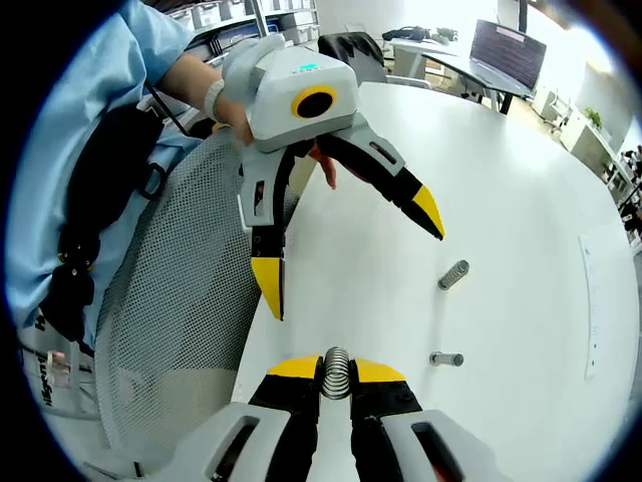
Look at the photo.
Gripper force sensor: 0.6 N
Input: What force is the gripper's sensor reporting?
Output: The gripper force sensor reports 0.6 N.
Input: How far into the scene is the held spring @ (337, 371), counting from the camera? I need it in centimeters. Answer in a sentence.
Output: It's 9.4 centimetres away.
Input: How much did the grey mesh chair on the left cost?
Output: The photo can't tell.
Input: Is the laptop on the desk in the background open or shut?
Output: The laptop is open.
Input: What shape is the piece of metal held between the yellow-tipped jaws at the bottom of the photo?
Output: It is a coiled, cylindrical spiral.
